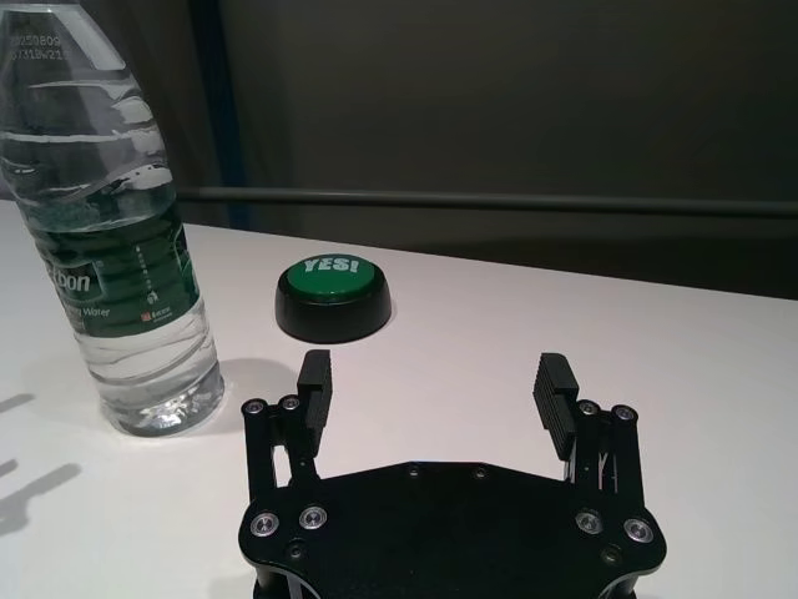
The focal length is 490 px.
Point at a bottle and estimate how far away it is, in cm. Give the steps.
Location: (119, 248)
Edge pixels: (34, 240), (173, 180)
Span in the image = √((173 - 34)² + (240 - 180)²) = 151 px
Actual span ≈ 6.3 cm
Distance = focal length · actual span / span in the image = 490 · 6.3 / 151 = 20.4 cm
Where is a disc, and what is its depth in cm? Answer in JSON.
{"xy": [333, 293], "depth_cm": 35.5}
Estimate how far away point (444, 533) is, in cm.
9.8
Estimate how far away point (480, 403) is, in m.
0.30
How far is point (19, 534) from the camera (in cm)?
22.5
